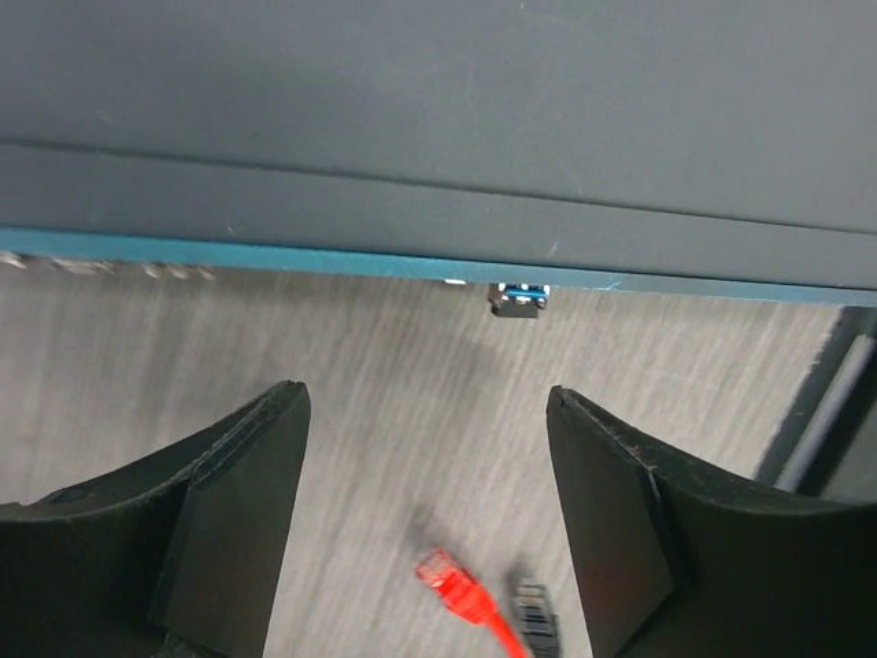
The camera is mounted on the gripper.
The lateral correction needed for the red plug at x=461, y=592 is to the right.
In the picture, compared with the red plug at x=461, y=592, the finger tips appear higher.
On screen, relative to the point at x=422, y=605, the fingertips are higher.
